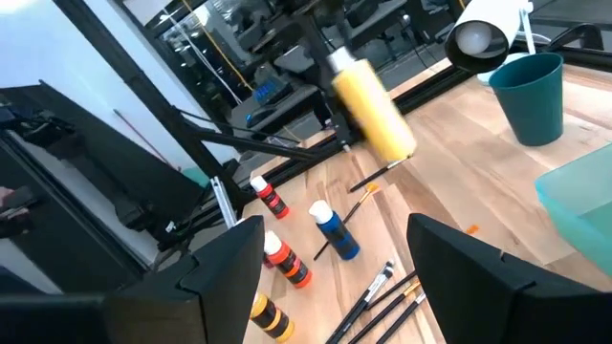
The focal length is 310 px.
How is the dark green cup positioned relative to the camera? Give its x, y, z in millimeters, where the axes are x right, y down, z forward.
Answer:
(264, -101, 388)
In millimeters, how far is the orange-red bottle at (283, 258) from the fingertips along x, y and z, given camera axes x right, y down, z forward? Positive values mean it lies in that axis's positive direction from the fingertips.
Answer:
(-51, 107, 335)
